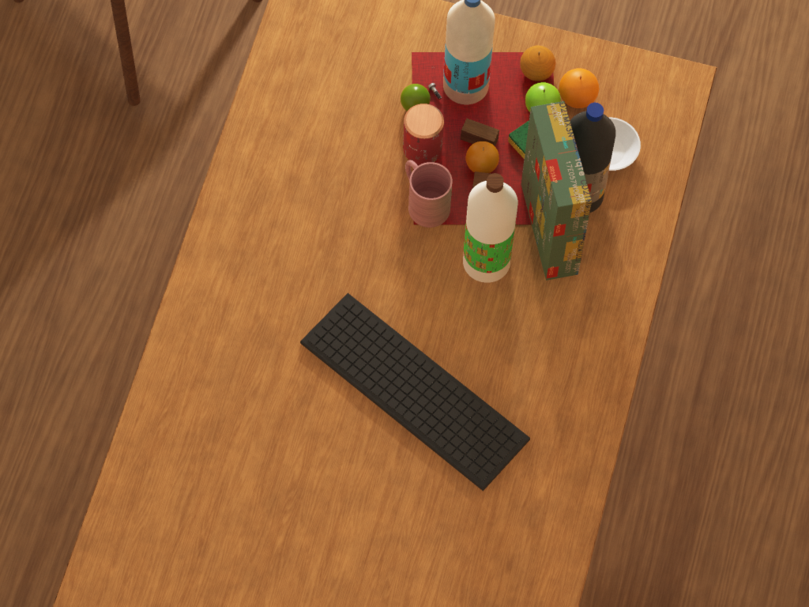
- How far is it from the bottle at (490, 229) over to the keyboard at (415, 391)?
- 0.33 m.
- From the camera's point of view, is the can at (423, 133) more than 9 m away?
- Nope.
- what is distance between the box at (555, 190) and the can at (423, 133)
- 0.36 m.
